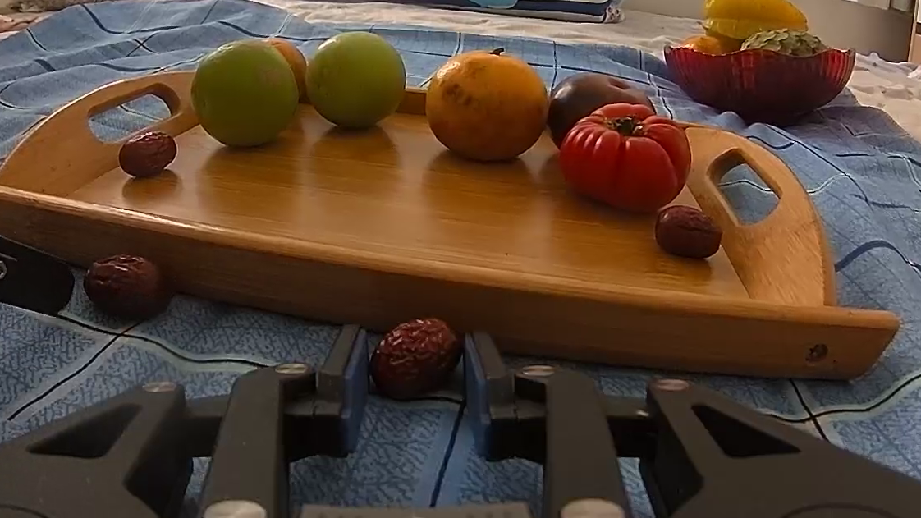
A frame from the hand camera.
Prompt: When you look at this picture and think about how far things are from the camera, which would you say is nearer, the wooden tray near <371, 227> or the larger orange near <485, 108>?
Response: The wooden tray, I think.

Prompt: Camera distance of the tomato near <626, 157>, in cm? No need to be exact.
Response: 26cm.

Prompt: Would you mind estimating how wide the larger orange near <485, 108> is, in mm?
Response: Best guess: 63mm.

